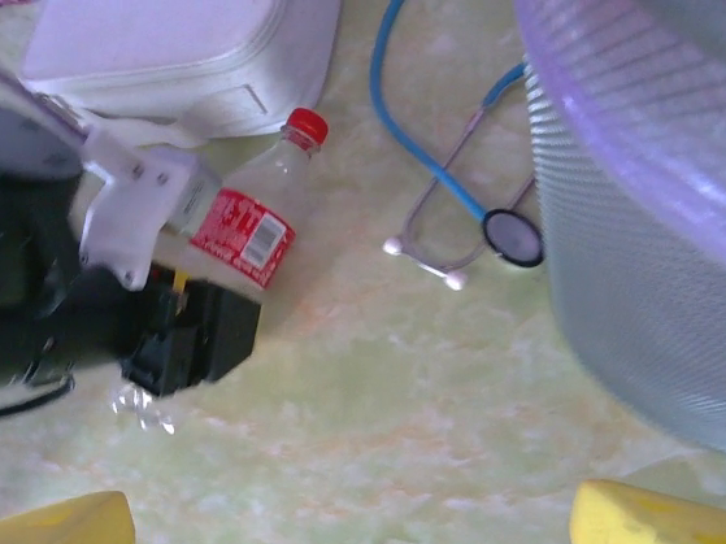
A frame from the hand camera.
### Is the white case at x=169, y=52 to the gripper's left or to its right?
left

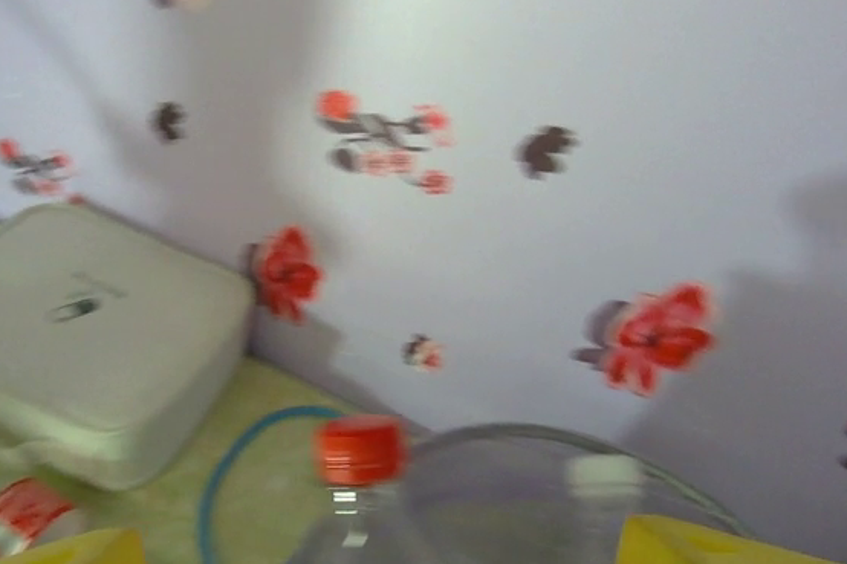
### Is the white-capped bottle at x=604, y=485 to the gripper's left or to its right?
right

